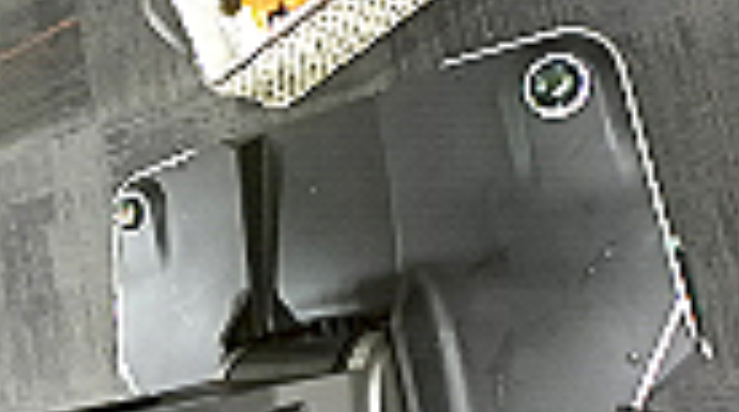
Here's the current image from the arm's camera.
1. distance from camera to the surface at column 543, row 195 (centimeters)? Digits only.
40.0
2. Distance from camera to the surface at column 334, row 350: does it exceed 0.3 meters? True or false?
true
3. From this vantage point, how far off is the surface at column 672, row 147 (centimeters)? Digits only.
59.5
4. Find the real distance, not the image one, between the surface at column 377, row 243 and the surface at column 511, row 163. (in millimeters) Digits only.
167
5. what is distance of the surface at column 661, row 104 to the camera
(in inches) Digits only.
23.6
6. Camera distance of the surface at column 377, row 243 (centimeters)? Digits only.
50.3
